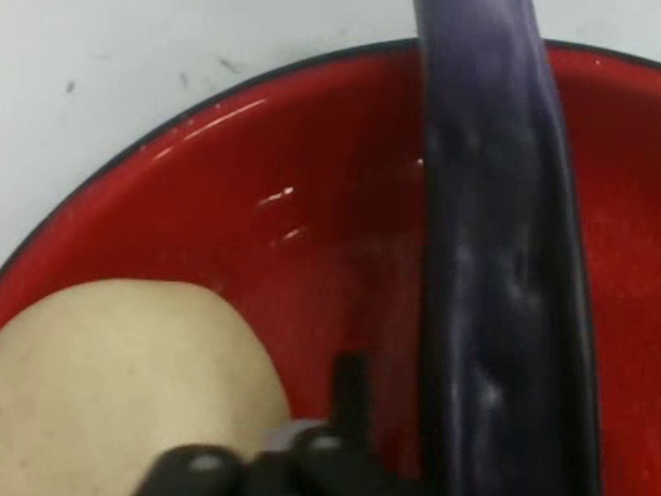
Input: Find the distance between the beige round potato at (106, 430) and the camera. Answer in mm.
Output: 185 millimeters
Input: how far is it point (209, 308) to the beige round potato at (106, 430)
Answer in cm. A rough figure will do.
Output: 3 centimeters
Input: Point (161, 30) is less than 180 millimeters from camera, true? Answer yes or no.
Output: no
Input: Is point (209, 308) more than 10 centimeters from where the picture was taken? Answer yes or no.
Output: yes
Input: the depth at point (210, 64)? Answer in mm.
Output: 277 millimeters
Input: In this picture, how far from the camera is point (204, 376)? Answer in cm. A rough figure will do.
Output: 19 centimeters
